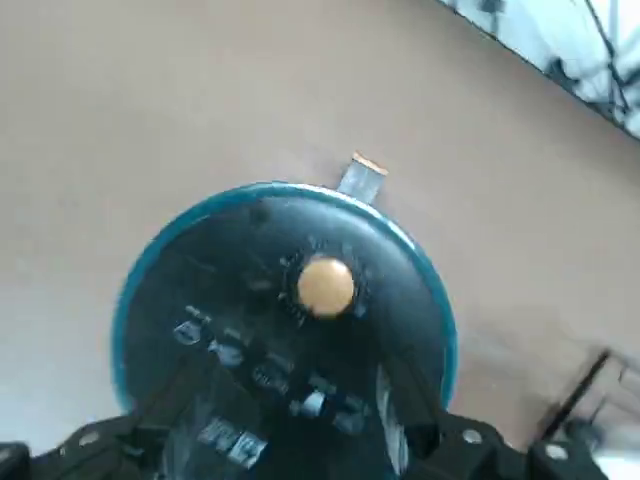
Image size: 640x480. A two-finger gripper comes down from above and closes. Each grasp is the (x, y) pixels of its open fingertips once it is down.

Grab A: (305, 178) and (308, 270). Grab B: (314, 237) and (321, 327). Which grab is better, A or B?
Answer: B

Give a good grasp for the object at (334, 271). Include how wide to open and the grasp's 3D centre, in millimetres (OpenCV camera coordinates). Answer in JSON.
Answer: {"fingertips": [[277, 281], [377, 280]], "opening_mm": 57, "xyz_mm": [2, 21, 222]}

